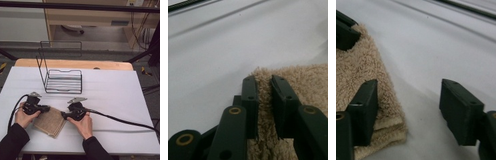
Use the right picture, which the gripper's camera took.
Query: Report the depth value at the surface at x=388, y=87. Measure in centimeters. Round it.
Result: 11
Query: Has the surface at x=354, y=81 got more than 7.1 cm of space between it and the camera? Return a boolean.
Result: True
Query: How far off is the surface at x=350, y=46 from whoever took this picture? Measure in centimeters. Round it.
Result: 14
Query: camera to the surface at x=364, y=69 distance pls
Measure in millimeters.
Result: 120
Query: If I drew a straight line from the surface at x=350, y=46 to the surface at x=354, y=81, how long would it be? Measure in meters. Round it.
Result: 0.04
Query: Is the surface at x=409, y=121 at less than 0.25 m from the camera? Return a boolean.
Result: True
